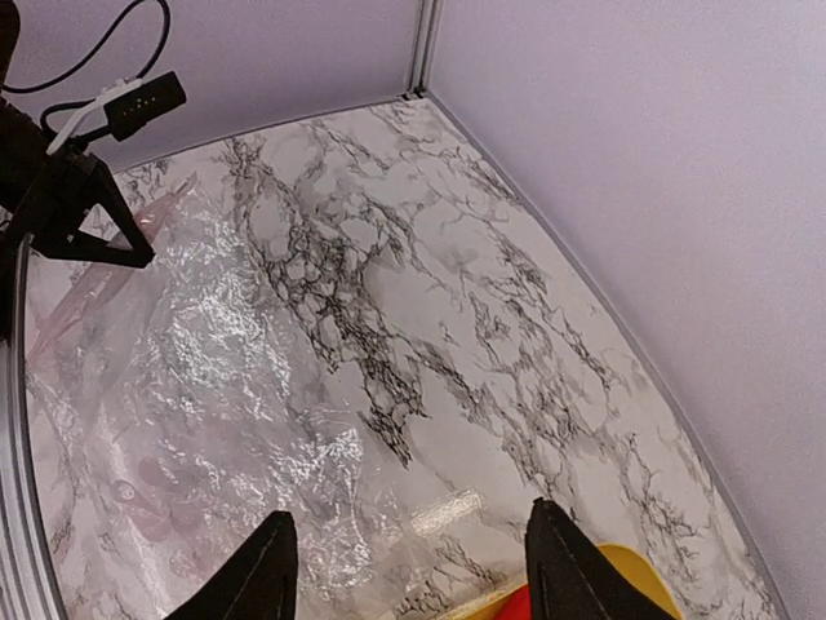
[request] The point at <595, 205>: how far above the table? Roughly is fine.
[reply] approximately 7 cm
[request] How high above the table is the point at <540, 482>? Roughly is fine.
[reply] approximately 0 cm
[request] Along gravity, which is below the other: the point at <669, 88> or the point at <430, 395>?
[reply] the point at <430, 395>
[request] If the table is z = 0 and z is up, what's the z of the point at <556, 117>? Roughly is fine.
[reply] approximately 13 cm
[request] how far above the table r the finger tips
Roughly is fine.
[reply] approximately 32 cm
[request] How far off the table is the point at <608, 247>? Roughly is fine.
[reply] approximately 5 cm
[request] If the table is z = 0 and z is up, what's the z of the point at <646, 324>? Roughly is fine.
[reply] approximately 2 cm
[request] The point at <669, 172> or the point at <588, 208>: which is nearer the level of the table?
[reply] the point at <588, 208>
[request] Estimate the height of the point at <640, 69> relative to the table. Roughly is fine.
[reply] approximately 26 cm
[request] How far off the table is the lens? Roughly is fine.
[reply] approximately 42 cm
